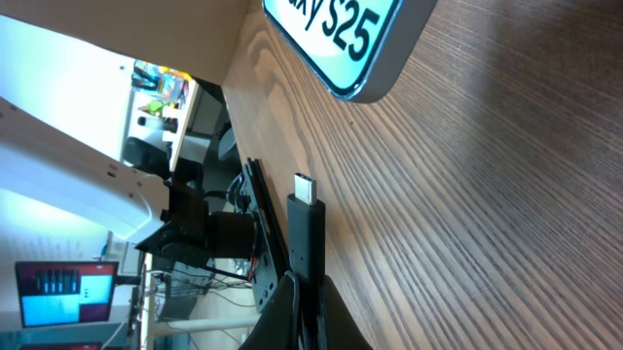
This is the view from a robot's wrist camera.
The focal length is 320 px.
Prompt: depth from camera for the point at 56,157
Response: 26.4cm.

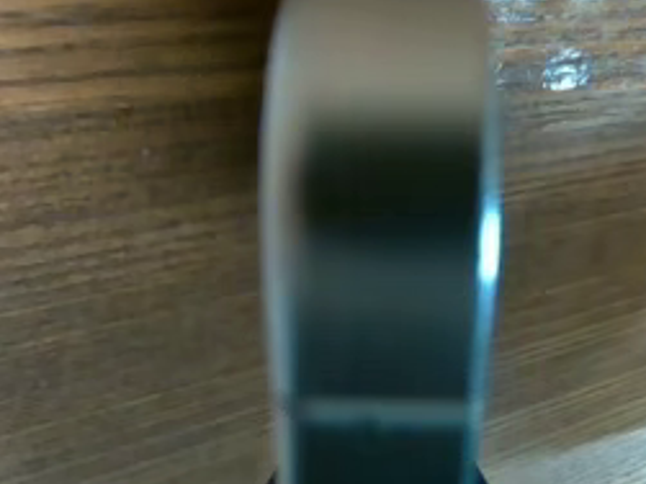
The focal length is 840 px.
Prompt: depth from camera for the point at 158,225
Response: 10.0cm.

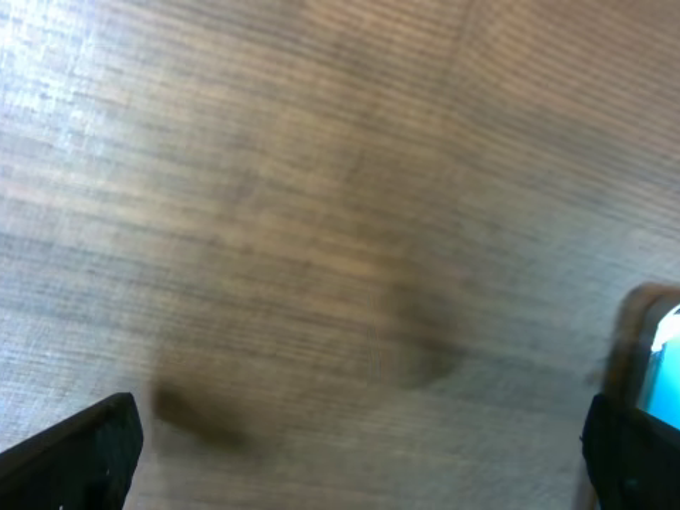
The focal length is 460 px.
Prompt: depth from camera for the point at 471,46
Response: 10.2cm.

